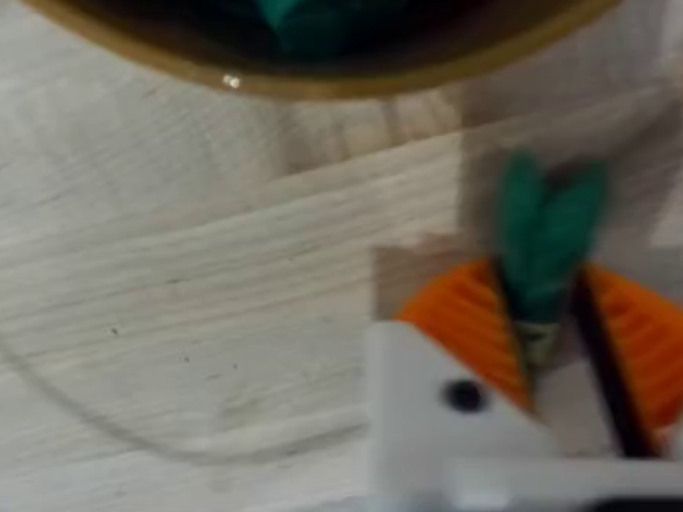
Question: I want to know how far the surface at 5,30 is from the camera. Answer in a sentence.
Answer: The range from the camera to the surface at 5,30 is 17.9 cm.

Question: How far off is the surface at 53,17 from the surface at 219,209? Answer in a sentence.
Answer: The surface at 53,17 lies at a distance from the surface at 219,209 of about 11.4 cm.

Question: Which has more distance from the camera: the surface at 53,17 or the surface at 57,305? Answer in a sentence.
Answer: Looking at the surface at 57,305 and the surface at 53,17, the one further back is the surface at 57,305.

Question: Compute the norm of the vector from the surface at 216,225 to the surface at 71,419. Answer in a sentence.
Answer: The segment joining the surface at 216,225 and the surface at 71,419 has a length of 10.3 cm.

